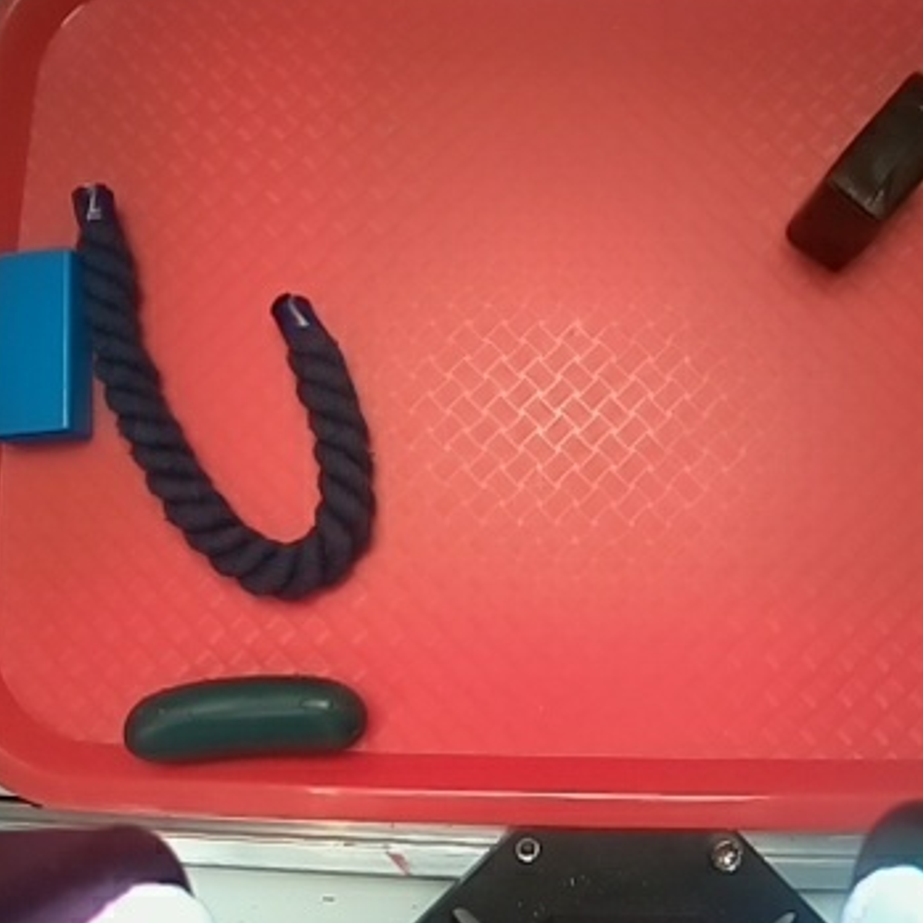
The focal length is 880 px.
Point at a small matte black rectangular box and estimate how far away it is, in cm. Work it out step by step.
Location: (882, 170)
Edges: (846, 149), (904, 200)
Size in pixels = sqrt((904 - 846)^2 + (200 - 149)^2) = 77 px
Actual size: about 2.2 cm
Distance = focal length * actual size / size in pixels = 880 * 2.2 / 77 = 25.1 cm
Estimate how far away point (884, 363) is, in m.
0.28
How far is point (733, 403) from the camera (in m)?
0.28
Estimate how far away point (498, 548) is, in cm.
27.8
